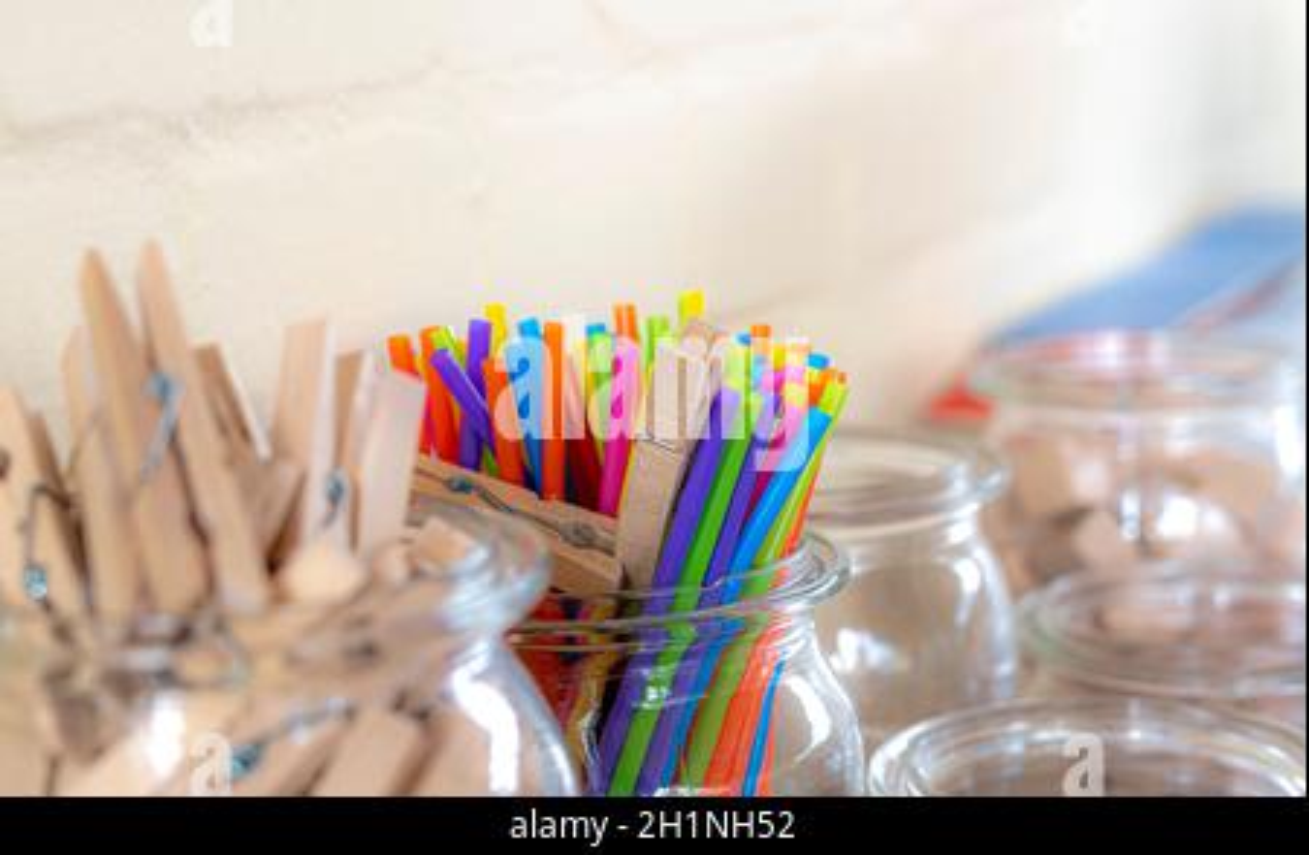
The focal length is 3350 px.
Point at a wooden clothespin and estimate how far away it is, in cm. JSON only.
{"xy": [202, 449], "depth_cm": 60.6}
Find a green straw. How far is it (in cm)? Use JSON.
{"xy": [749, 591], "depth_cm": 71.1}
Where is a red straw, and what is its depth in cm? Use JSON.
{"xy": [554, 414], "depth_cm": 71.8}
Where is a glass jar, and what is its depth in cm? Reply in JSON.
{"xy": [702, 684], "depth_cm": 70.8}
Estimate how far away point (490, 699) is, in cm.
64.2
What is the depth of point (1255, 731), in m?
0.85
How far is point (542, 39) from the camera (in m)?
0.90
